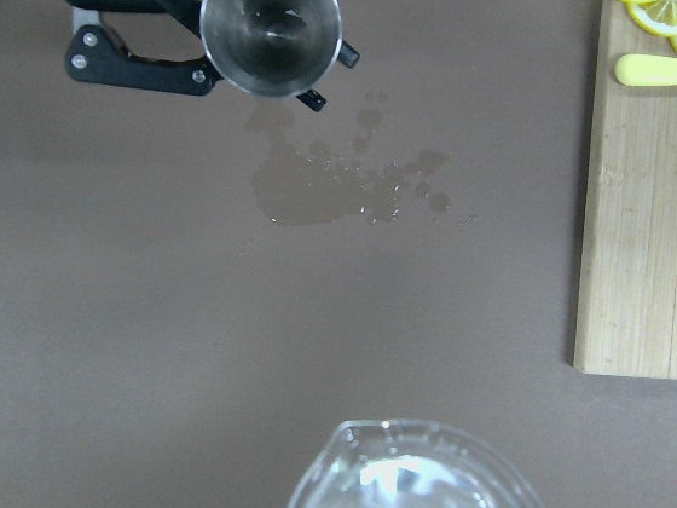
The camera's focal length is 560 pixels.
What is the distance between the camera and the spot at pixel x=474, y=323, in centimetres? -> 41.9 centimetres.
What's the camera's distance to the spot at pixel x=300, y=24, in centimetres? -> 21.1 centimetres.
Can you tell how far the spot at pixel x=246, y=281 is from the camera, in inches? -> 16.5 inches.
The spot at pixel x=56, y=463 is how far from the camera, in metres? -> 0.426 metres.
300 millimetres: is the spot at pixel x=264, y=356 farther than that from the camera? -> Yes.
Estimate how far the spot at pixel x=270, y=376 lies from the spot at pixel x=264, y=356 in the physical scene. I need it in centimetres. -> 1.6 centimetres.
